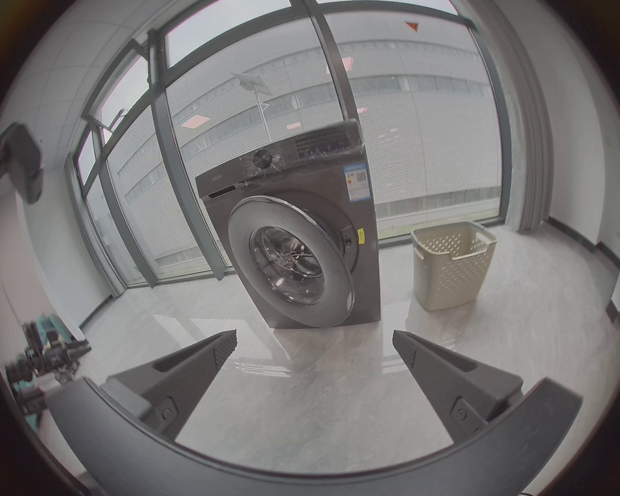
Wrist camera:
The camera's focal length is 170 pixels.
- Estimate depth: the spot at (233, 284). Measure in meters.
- Close to 1.404 m.
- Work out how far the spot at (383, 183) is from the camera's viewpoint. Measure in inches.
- Depth: 44.0 in.
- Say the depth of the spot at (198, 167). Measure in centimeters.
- Roughly 119.1 cm.
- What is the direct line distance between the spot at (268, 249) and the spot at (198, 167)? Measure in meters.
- About 1.209 m apart.
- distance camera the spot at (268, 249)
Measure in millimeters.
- 627 mm from the camera.
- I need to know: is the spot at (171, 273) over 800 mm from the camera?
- yes
